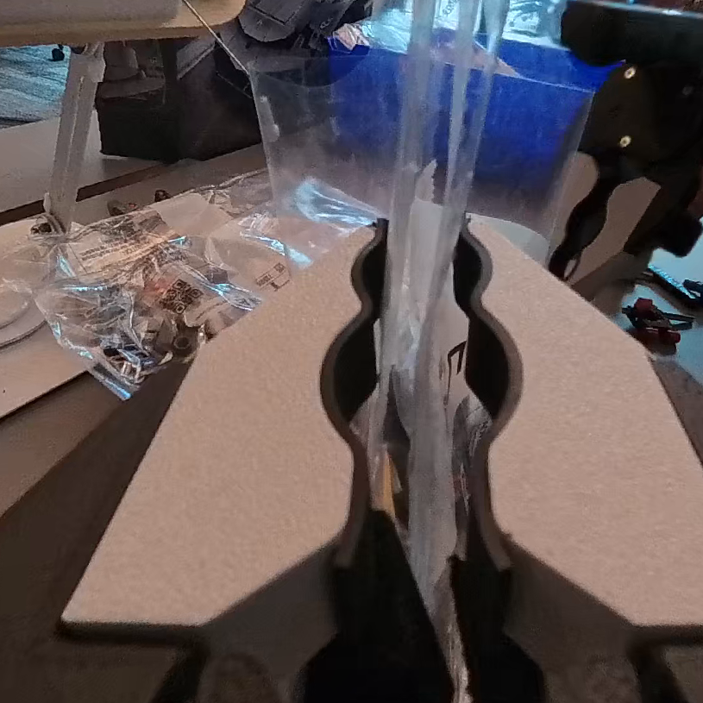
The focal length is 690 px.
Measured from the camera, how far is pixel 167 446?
8.5 centimetres

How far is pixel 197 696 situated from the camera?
6.6cm

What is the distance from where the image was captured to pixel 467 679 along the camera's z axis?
0.230m

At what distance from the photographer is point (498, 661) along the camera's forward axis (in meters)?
0.227

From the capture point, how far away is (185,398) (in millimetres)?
92

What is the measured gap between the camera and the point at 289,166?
54.1 cm

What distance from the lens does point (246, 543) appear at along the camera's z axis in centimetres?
7.3

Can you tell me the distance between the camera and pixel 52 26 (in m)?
0.307

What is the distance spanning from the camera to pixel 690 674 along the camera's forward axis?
0.193 feet
